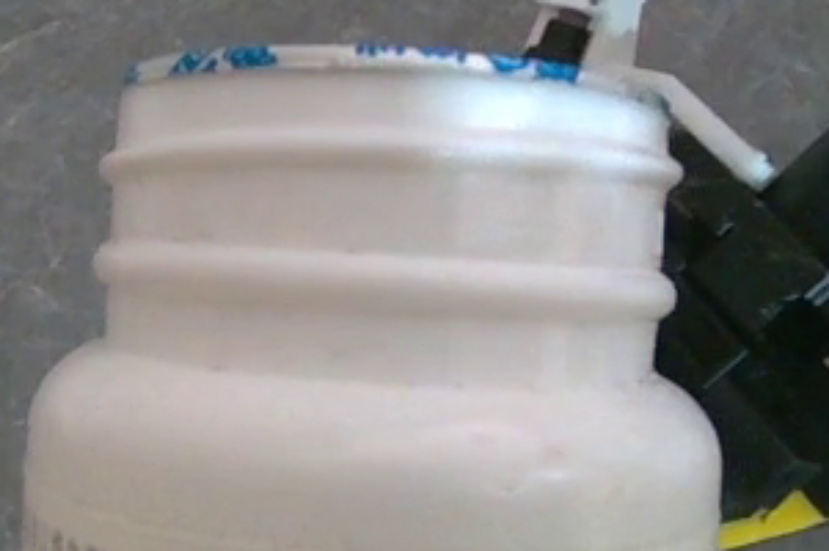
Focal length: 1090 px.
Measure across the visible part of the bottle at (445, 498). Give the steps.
Real size ≈ 4.3 cm
Opposite edges: (26, 498), (717, 498)
Size in pixels = 717 - 26 = 691 px
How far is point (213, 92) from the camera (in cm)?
6.1
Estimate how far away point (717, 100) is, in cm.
46.7
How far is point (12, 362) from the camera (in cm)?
31.4
